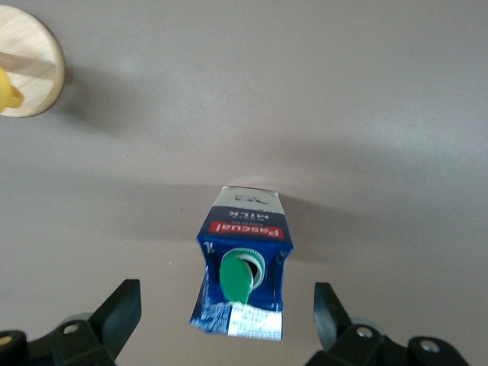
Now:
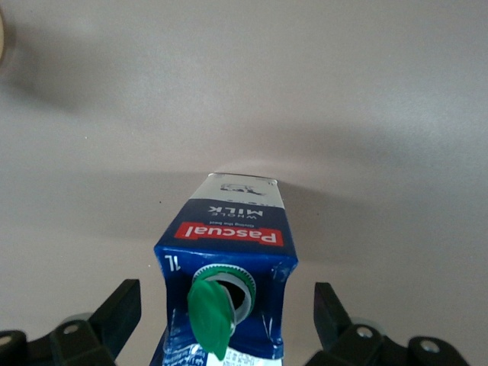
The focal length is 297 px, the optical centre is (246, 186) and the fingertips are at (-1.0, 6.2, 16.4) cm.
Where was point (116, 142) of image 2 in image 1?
[147, 159]
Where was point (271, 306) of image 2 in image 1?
[275, 278]
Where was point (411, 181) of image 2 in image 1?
[394, 193]
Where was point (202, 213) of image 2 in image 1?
[225, 216]
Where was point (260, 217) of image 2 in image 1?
[266, 219]
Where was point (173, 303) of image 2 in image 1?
[209, 274]
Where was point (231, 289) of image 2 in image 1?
[249, 263]
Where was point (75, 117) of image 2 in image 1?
[116, 139]
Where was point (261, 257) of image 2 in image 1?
[269, 244]
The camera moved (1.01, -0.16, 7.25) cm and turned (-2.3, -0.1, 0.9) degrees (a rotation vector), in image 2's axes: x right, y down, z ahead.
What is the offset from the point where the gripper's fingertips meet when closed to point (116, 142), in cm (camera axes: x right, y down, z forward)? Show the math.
Same point in image 1: (147, 159)
Lens distortion: small
With the camera's turn undone = (147, 159) rotated by (2.3, 0.1, -0.9) degrees = (147, 149)
Parallax in x = 147 - 116 = 31 px
Pixels from centre = 147 - 246 = -99 px
Depth = (focal length * move right - pixels from centre * move ahead) / parallax = (297 * 1.01 - (-99) * 7.25) / 31 = (299.97 - (-717.75)) / 31 = 1017.72 / 31 = 32.8 cm
Right of the camera = (x - centre x) * depth / focal length = (116 - 246) * 32.8 / 297 = -14.4 cm
Down from the camera = (y - centre y) * depth / focal length = (142 - 186) * 32.8 / 297 = -4.9 cm
Offset = (right, down, depth) - fingertips = (-14.4, -4.9, 32.8) - (-1.0, 6.2, 16.4) = (-13.4, -11.1, 16.4) cm
Between the fingers? no
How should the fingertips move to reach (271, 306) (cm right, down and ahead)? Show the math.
Same point in image 1: (275, 278)
Lens distortion: small
With the camera's turn undone = (275, 278) rotated by (2.3, 0.1, -0.9) degrees = (277, 265)
Parallax in y = 265 - 306 = -41 px
Pixels from centre = 265 - 186 = 79 px
Depth = (focal length * move down - pixels from centre * move ahead) / parallax = (297 * (-0.16) - 79 * 7.25) / (-41) = (-47.52 - 572.75) / (-41) = -620.27 / (-41) = 15.1 cm
Right of the camera = (x - centre x) * depth / focal length = (271 - 246) * 15.1 / 297 = 1.3 cm
Down from the camera = (y - centre y) * depth / focal length = (306 - 186) * 15.1 / 297 = 6.1 cm
Offset = (right, down, depth) - fingertips = (1.3, 6.1, 15.1) - (-1.0, 6.2, 16.4) = (2.3, -0.1, -1.3) cm
Between the fingers? maybe
